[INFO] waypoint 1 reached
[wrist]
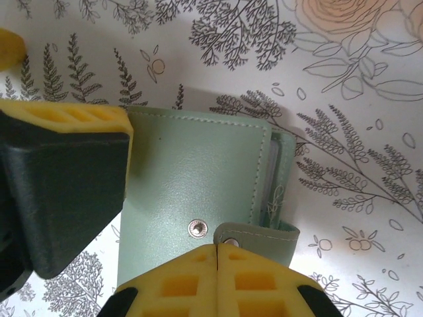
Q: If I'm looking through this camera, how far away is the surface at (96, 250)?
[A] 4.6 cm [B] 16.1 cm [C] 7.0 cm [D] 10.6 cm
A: B
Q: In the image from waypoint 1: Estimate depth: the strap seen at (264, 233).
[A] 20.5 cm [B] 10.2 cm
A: B
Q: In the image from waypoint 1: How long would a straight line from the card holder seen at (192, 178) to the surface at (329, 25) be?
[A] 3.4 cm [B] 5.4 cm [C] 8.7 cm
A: C
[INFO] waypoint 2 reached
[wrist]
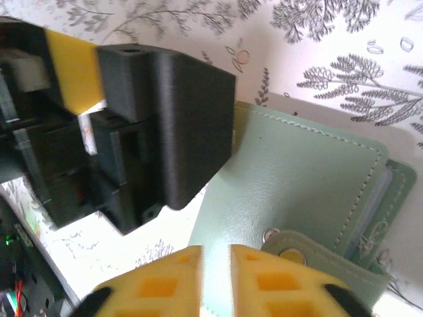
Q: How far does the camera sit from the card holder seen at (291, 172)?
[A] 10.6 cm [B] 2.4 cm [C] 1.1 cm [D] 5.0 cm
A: A
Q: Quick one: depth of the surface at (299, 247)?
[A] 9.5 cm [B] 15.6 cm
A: A
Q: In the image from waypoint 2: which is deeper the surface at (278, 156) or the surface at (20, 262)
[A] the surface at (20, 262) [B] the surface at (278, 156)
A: A
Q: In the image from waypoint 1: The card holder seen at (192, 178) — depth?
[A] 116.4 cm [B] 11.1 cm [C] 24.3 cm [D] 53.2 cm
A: B
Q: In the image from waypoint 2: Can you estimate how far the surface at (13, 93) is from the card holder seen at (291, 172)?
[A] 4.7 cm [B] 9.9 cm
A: B
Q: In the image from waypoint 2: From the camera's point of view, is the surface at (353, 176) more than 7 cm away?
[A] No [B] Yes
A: B
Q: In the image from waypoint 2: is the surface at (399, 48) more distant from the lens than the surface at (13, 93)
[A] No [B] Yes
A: B
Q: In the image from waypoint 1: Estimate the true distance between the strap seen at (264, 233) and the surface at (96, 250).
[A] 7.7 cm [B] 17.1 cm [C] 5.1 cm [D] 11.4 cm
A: D
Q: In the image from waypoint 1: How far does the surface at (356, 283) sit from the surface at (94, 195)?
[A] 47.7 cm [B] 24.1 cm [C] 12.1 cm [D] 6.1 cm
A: C
